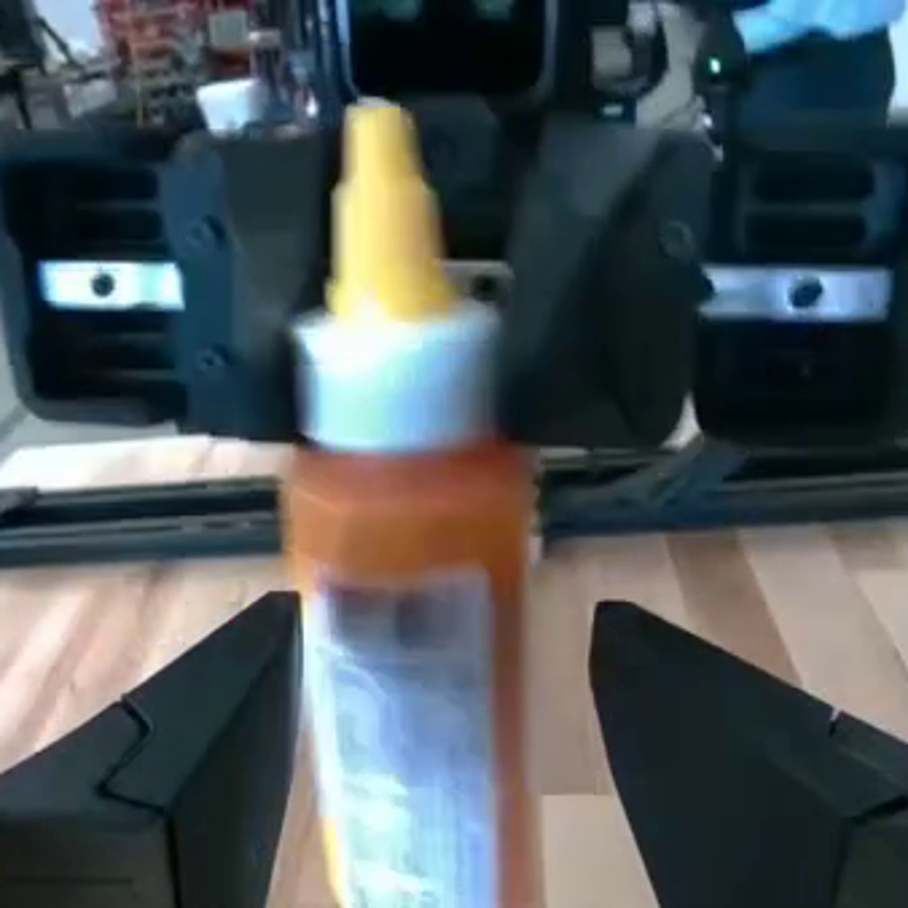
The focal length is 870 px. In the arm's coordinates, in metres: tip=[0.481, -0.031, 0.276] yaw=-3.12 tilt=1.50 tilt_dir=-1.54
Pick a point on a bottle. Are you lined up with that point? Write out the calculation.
Bottle: pixel (406, 670)
Going straight down, the gripper lands at: (465, 641)
Offset right in the image ≈ -0.008 m
Offset up in the image ≈ 0.003 m
Image right, in the arm's axes = (cos(yaw), sin(yaw)) = (cos(-3.12), sin(-3.12)) = (-1.000, -0.022)
Image up, in the arm's axes = (-sin(yaw), cos(yaw)) = (0.022, -1.000)
Move = offset right · image right + offset up · image up = -0.008 · (-1.000, -0.022) + 0.003 · (0.022, -1.000) = (0.008, -0.003) m
New position = tip + move = (0.481, -0.031) + (0.008, -0.003) = (0.489, -0.034) m
Distance to move = √(0.008² + (-0.003)²) = 0.009 m
Lined up (within 0.02 m)? 0.009 < 0.02, so yes
